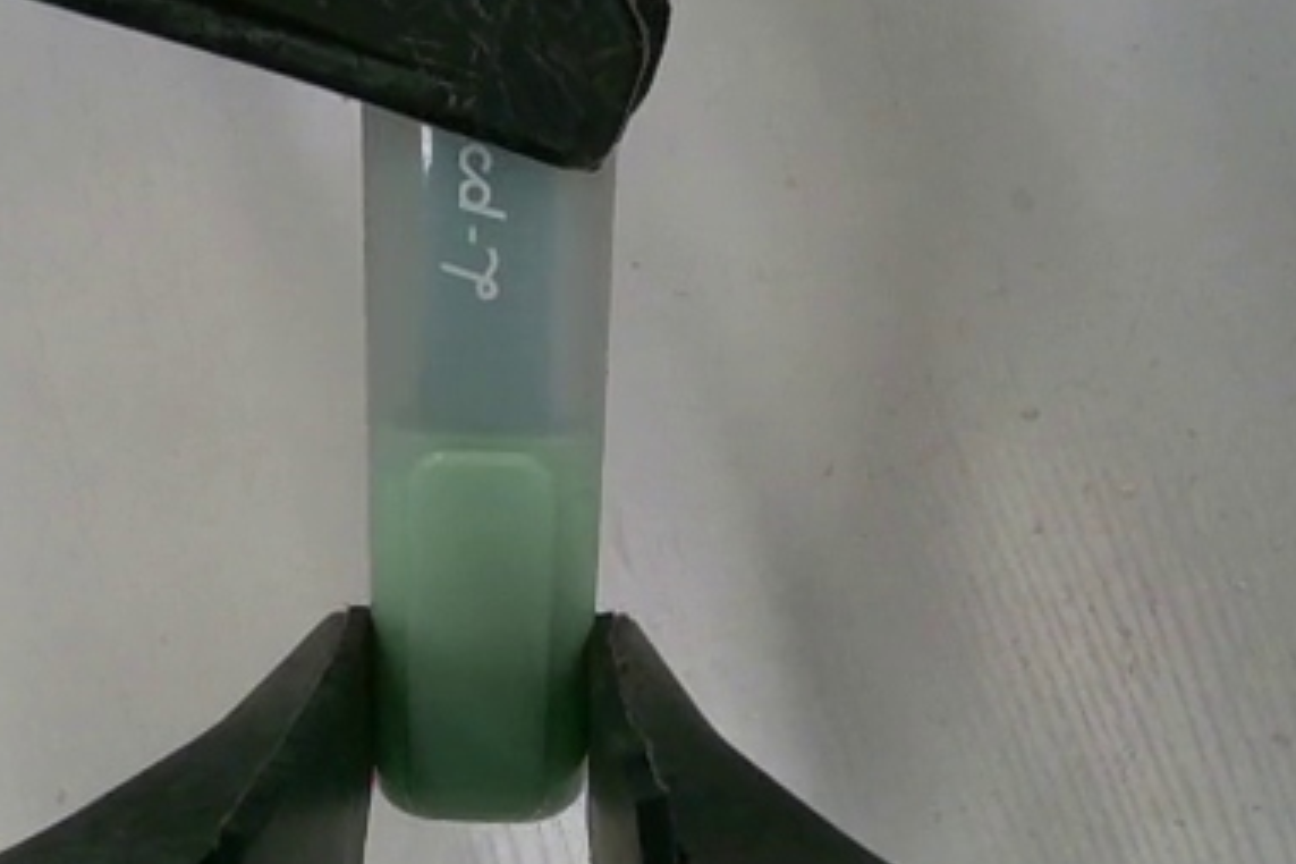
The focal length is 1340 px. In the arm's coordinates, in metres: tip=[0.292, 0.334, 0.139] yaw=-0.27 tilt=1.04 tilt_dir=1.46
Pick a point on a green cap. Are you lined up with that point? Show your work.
Green cap: at (481, 600)
Where the gripper would land if lowered straight down: (485, 647)
Error right in the image ≈ 0.004 m
Error up in the image ≈ 0.004 m
Image right, in the arm's axes = (cos(yaw), sin(yaw)) = (cos(-0.27), sin(-0.27)) = (0.964, -0.267)
Image up, in the arm's axes = (-sin(yaw), cos(yaw)) = (0.267, 0.964)
Move = error right · image right + error up · image up = 0.004 · (0.964, -0.267) + 0.004 · (0.267, 0.964) = (0.005, 0.003) m
New position = tip + move = (0.292, 0.334) + (0.005, 0.003) = (0.297, 0.337) m
Length of the move = √(0.005² + 0.003²) = 0.006 m
Lined up (within 0.02 m)? 0.006 < 0.02, so yes
